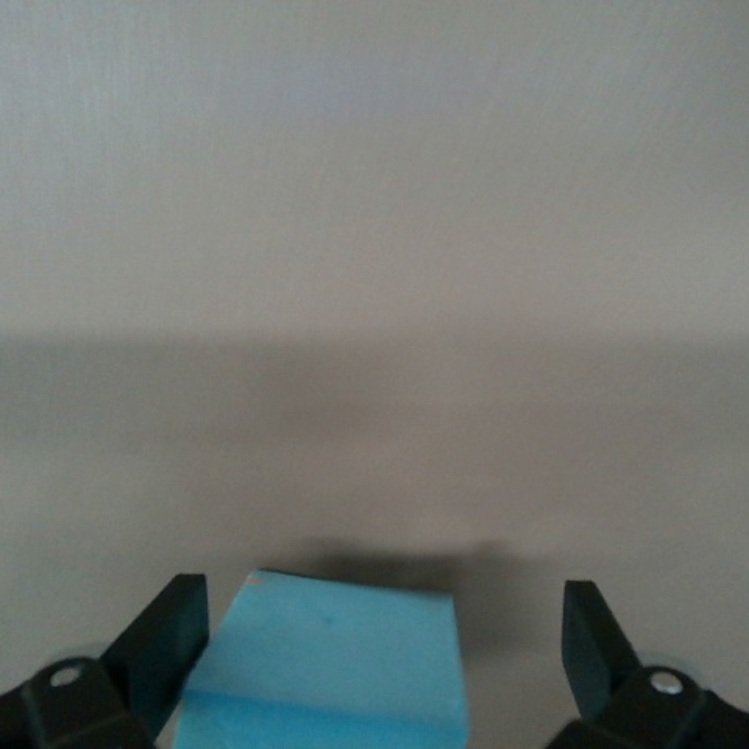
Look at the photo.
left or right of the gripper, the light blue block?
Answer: left
